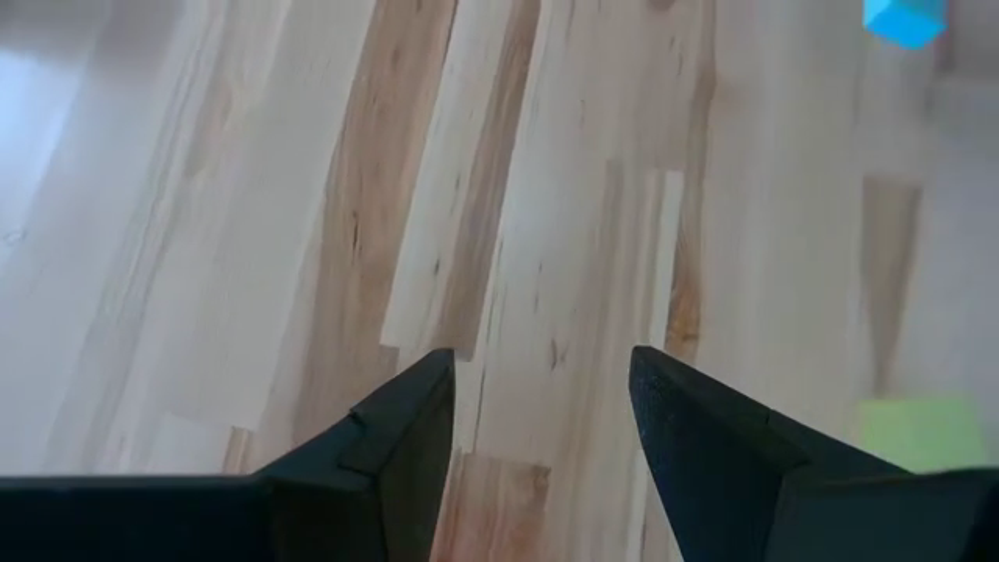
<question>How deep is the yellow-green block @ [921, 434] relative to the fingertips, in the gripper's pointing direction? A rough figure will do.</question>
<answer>10 cm</answer>
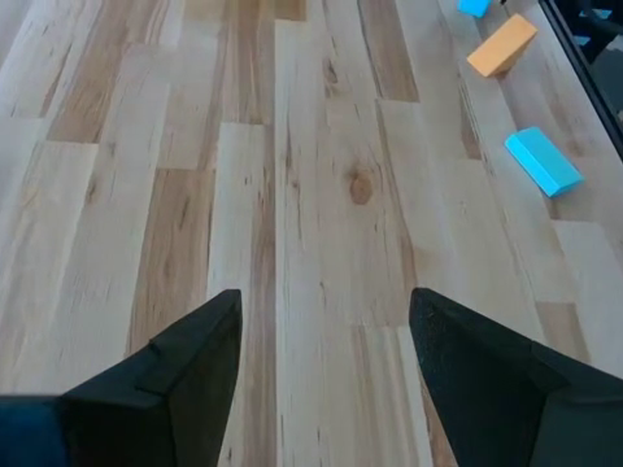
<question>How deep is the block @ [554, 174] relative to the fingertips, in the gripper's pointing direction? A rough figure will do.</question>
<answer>24 cm</answer>
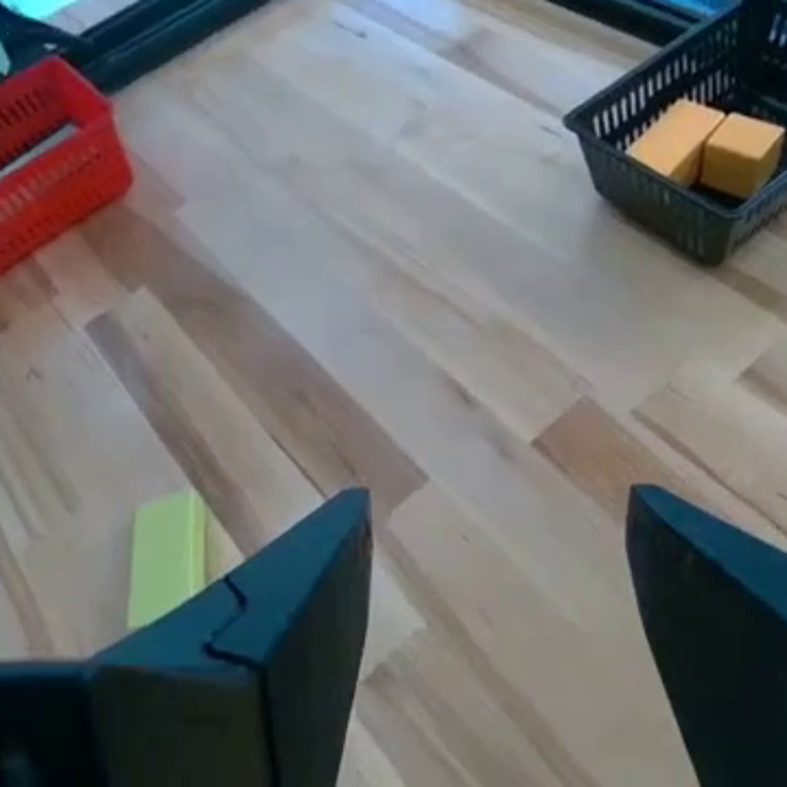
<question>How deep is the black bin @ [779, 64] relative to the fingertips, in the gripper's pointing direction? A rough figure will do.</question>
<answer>37 cm</answer>
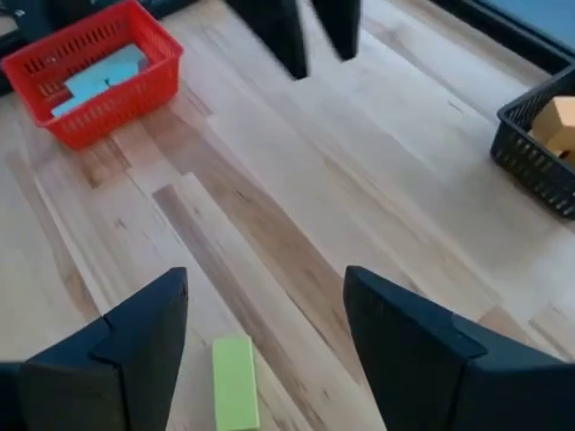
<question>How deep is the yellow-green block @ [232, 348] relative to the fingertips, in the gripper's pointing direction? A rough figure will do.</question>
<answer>14 cm</answer>
